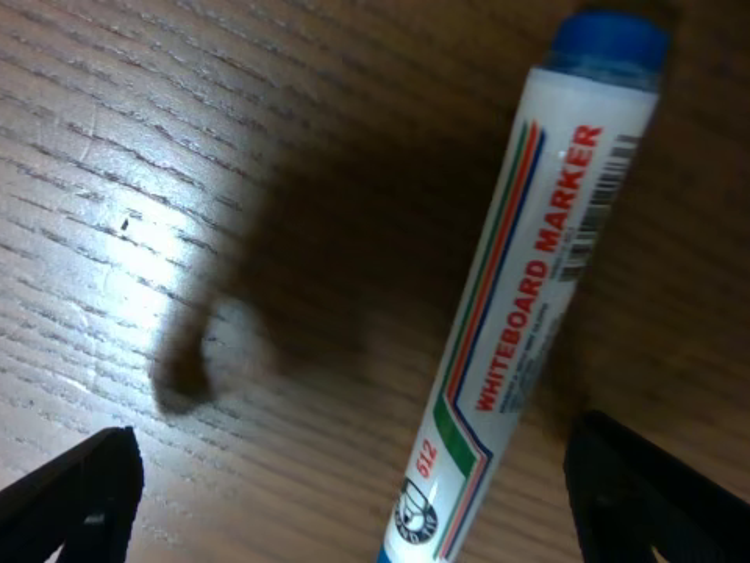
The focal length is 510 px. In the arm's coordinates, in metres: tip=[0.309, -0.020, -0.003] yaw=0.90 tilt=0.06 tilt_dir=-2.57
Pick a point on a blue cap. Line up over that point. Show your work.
Blue cap: at (611, 36)
Where the gripper would land: (340, 426)
Gap right in the image ≈ 0.033 m
Gap up in the image ≈ 0.072 m
Image right, in the arm's axes = (cos(yaw), sin(yaw)) = (cos(0.90), sin(0.90)) = (0.622, 0.783)
Image up, in the arm's axes = (-sin(yaw), cos(yaw)) = (-0.783, 0.622)
Move = gap right * image right + gap up * image up = 0.033 * (0.622, 0.783) + 0.072 * (-0.783, 0.622) = (-0.036, 0.071) m
New position = tip + move = (0.309, -0.020) + (-0.036, 0.071) = (0.273, 0.051) m
Distance to move = sqrt((-0.036)^2 + 0.071^2) = 0.080 m
Lined up before the move (within 0.02 m)? 0.080 >= 0.02, so no
